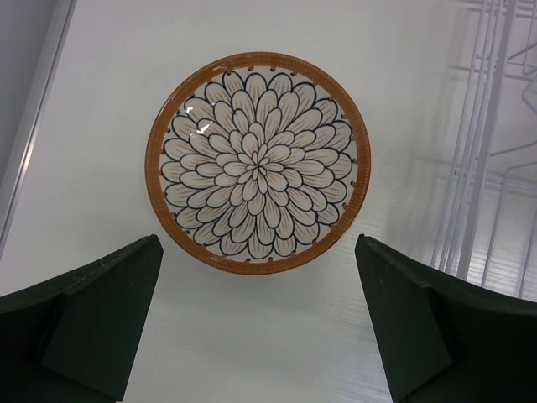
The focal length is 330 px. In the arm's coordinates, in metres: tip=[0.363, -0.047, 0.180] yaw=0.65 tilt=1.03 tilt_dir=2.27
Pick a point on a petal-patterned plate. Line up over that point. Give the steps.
Petal-patterned plate: pixel (258, 159)
Where the gripper would land: (277, 247)
Error right in the picture ≈ -0.019 m
Error up in the picture ≈ 0.085 m
Picture right, in the arm's axes = (cos(yaw), sin(yaw)) = (cos(0.65), sin(0.65)) = (0.796, 0.605)
Picture up, in the arm's axes = (-sin(yaw), cos(yaw)) = (-0.605, 0.796)
Move = error right × picture right + error up × picture up = -0.019 × (0.796, 0.605) + 0.085 × (-0.605, 0.796) = (-0.067, 0.056) m
New position = tip + move = (0.363, -0.047) + (-0.067, 0.056) = (0.296, 0.009) m
Length of the move = √((-0.067)² + 0.056²) = 0.087 m
Lined up before moving (within 0.02 m)? 0.087 ≥ 0.02, so no
